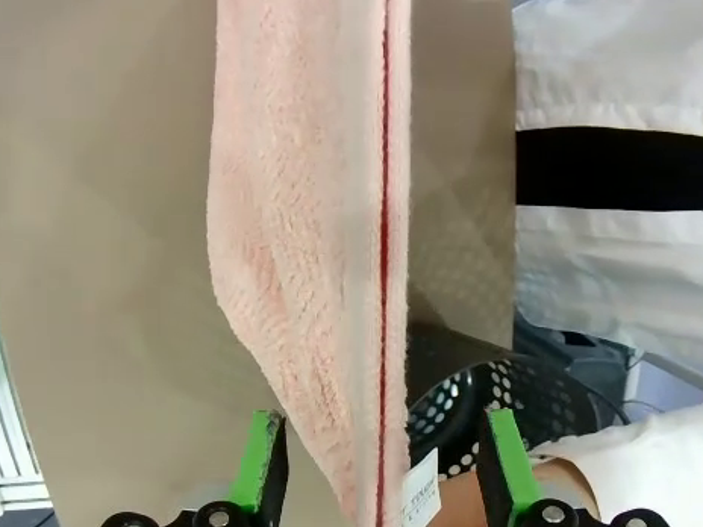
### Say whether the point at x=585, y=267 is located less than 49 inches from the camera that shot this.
yes

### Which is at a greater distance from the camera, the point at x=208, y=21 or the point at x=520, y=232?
the point at x=520, y=232

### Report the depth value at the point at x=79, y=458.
21.2 inches

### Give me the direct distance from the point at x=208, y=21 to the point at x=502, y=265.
17.1 inches

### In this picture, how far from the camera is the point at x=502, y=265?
25.5 inches

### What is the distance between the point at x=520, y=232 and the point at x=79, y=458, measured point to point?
23.3 inches

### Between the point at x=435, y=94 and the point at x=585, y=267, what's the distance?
10.1 inches

